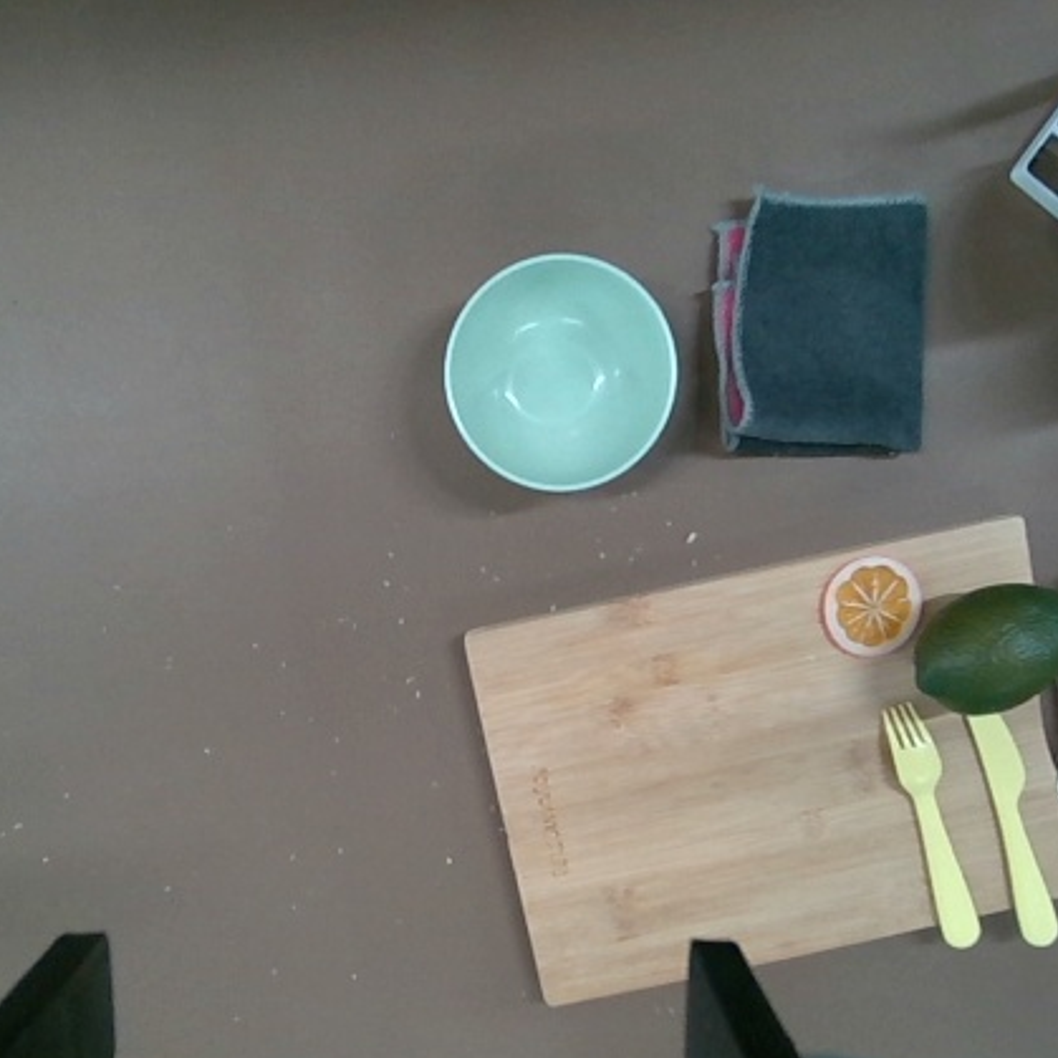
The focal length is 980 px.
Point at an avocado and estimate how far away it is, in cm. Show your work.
Location: (998, 642)
Edges: (994, 587), (994, 710)
Apparent span = 710 - 587 = 123 px
Real span ~ 6.6 cm
Distance from the camera = focal length * real span / apparent span = 980 * 6.6 / 123 = 52.6 cm
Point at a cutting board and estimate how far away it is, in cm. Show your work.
Location: (695, 768)
Edges: (742, 574), (821, 950)
Apparent span = sqrt((821 - 742)**2 + (950 - 574)**2) = 384 px
Real span ~ 23.7 cm
Distance from the camera = focal length * real span / apparent span = 980 * 23.7 / 384 = 60.5 cm
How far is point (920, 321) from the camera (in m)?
0.54
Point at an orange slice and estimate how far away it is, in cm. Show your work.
Location: (874, 597)
Edges: (821, 606), (920, 606)
Apparent span = 920 - 821 = 99 px
Real span ~ 5.6 cm
Distance from the camera = focal length * real span / apparent span = 980 * 5.6 / 99 = 55.4 cm
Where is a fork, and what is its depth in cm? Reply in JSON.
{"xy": [917, 766], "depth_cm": 56.5}
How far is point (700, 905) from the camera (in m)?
0.59
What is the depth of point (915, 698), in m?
0.57
